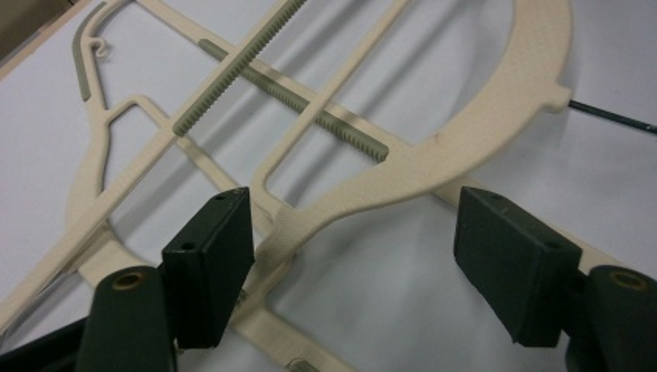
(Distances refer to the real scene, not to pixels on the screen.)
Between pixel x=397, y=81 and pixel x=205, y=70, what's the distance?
11.5 centimeters

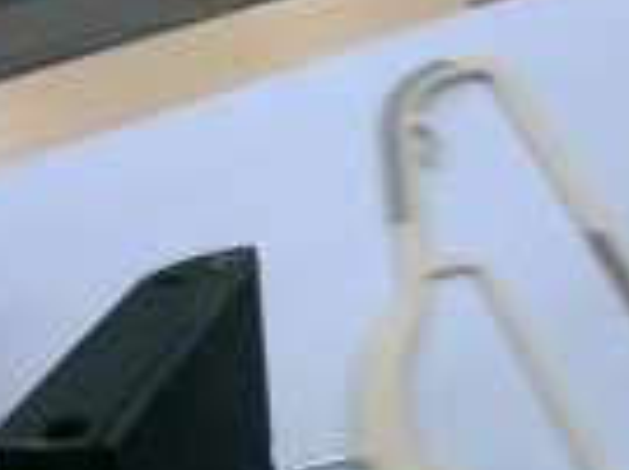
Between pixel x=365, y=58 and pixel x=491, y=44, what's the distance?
6.6 centimeters

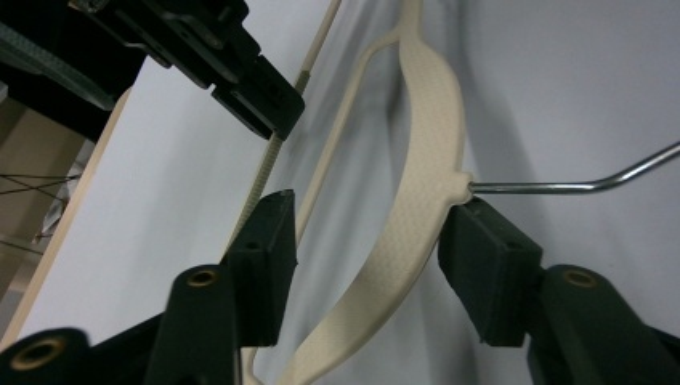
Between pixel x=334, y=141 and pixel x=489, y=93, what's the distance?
8.2 centimeters

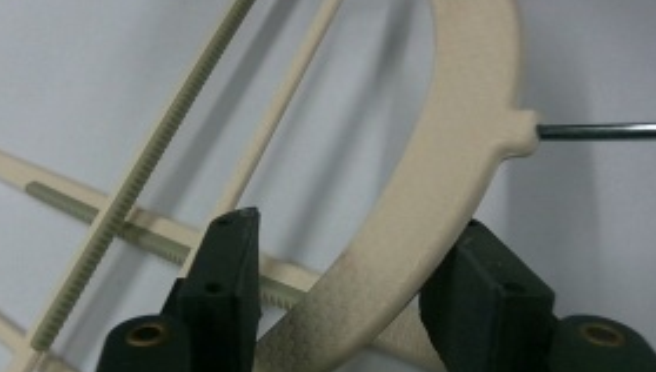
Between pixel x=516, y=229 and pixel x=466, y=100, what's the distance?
5.5 centimeters

